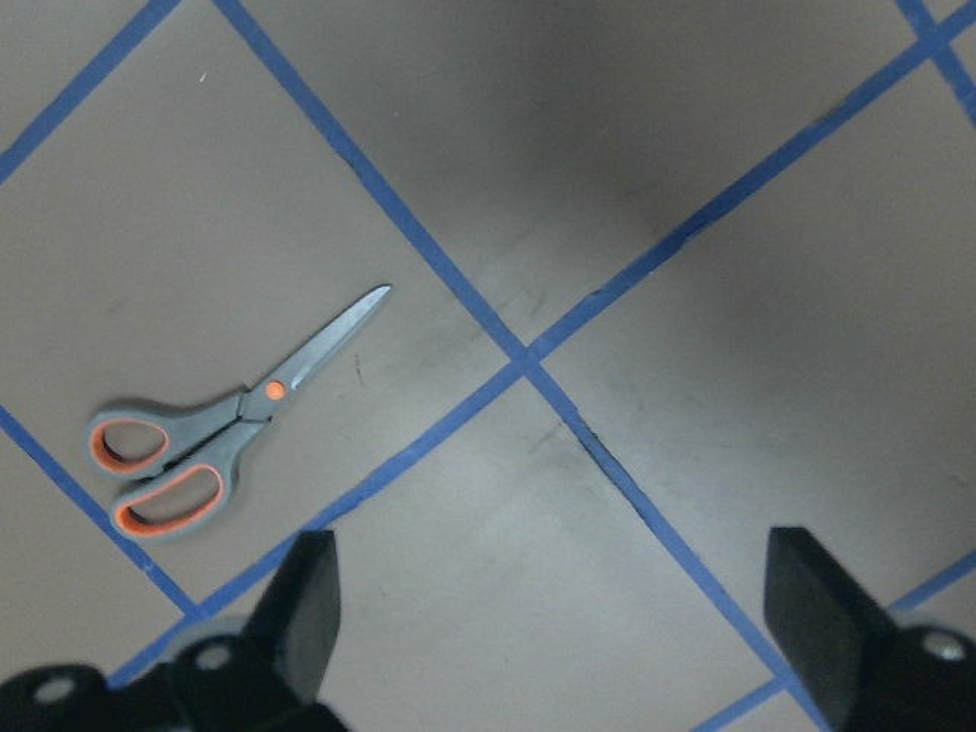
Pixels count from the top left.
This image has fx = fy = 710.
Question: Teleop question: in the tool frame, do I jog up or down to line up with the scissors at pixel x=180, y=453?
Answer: Down

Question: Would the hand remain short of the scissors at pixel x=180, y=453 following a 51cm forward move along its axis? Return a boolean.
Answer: False

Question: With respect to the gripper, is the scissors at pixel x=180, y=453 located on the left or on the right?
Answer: Left

